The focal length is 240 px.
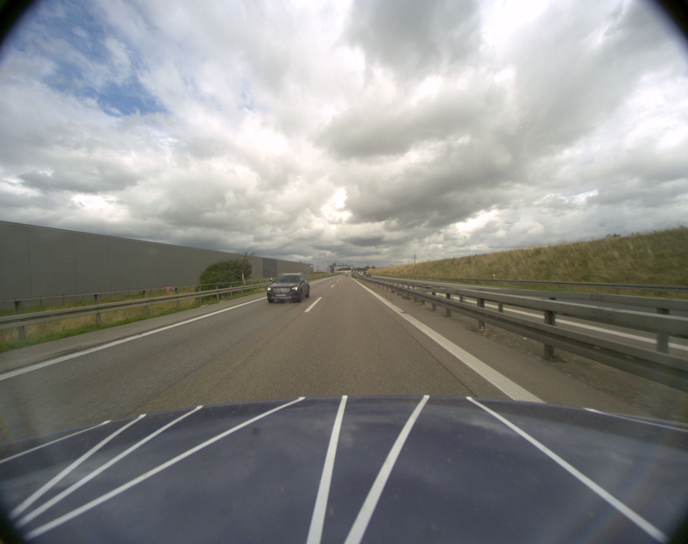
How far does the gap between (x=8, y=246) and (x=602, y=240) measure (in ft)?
302

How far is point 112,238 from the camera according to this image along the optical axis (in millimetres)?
61624

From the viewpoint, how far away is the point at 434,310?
34.5 ft

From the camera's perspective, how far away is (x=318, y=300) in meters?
15.1

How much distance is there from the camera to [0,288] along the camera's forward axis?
137 ft

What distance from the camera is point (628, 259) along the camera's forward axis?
2319 cm

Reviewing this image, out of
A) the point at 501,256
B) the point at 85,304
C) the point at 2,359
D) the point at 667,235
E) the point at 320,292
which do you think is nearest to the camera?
the point at 2,359

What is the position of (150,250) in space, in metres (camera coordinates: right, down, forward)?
(-58.51, -7.24, 72.58)

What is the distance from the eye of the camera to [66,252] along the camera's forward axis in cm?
5152

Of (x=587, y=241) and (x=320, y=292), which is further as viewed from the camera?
(x=587, y=241)

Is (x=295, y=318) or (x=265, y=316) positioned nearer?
(x=295, y=318)

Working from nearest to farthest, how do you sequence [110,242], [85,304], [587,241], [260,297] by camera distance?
1. [260,297]
2. [587,241]
3. [85,304]
4. [110,242]

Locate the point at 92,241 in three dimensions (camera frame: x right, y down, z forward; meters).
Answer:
(-59.29, -7.84, 56.65)

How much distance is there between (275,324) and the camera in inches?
325

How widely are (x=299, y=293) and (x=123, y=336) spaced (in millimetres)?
7272

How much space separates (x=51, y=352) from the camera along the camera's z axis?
19.3 ft

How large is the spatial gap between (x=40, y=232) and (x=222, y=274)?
51639 millimetres

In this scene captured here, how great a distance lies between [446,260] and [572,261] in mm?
42033

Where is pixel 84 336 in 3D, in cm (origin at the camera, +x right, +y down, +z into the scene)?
(-800, 190, 739)

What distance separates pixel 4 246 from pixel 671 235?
93009 mm

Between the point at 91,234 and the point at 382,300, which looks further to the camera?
the point at 91,234

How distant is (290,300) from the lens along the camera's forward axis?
12.9 metres

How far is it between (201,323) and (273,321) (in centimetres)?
259
